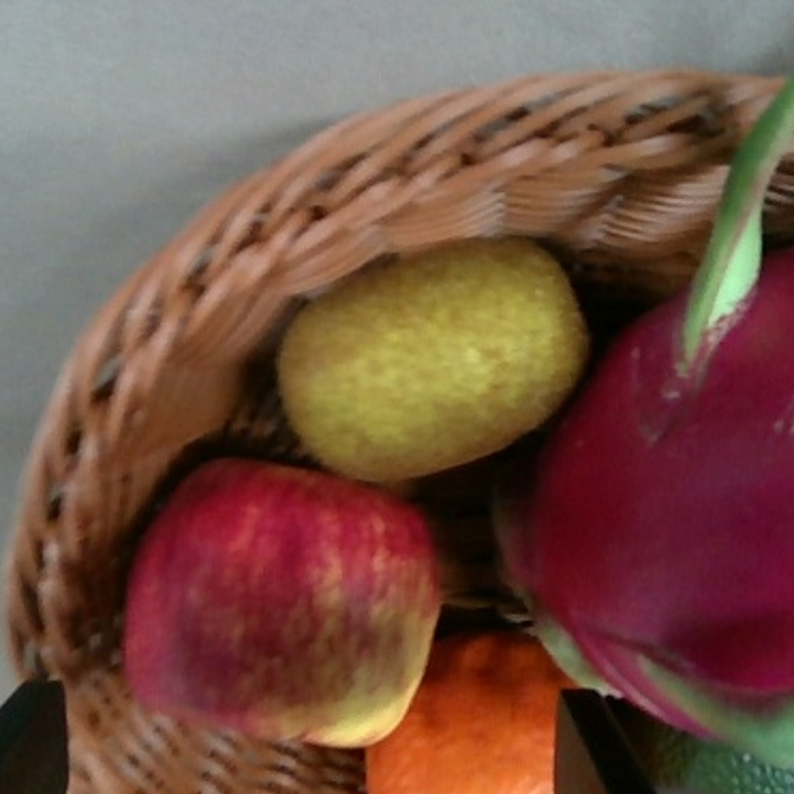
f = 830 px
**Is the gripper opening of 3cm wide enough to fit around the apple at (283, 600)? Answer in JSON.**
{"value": false}

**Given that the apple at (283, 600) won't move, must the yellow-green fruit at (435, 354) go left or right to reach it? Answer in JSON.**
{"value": "left"}

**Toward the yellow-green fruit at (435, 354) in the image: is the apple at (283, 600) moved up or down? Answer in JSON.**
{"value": "up"}

